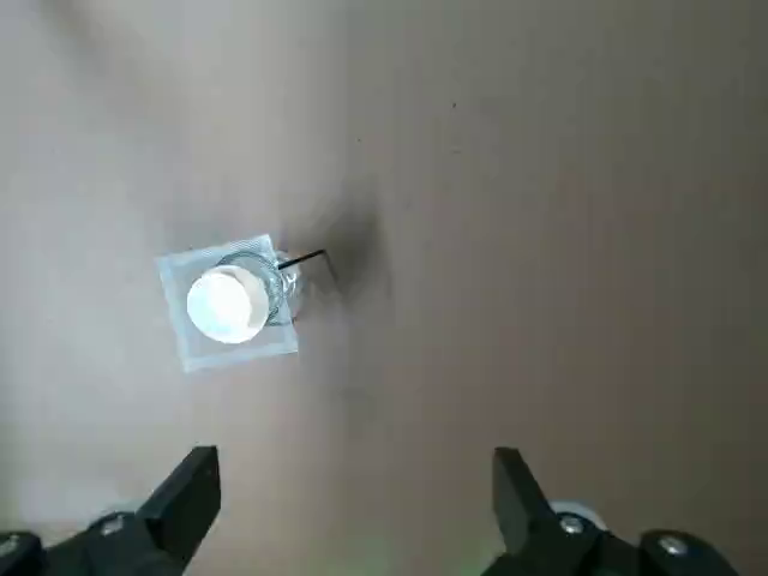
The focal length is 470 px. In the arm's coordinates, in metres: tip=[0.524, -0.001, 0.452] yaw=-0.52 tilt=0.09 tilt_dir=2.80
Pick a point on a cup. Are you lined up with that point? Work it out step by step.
Cup: at (226, 301)
Going straight down, the gripper lands at: (412, 286)
Offset right in the picture ≈ -0.188 m
Offset up in the picture ≈ 0.001 m
Picture right, in the arm's axes = (cos(yaw), sin(yaw)) = (cos(-0.52), sin(-0.52)) = (0.868, -0.497)
Picture up, in the arm's axes = (-sin(yaw), cos(yaw)) = (0.497, 0.868)
Move = offset right × picture right + offset up × picture up = -0.188 × (0.868, -0.497) + 0.001 × (0.497, 0.868) = (-0.163, 0.094) m
Target = tip + move = (0.524, -0.001) + (-0.163, 0.094) = (0.361, 0.093) m
Length of the move = √((-0.163)² + 0.094²) = 0.188 m
Lined up (within 0.02 m)? 0.188 ≥ 0.02, so no
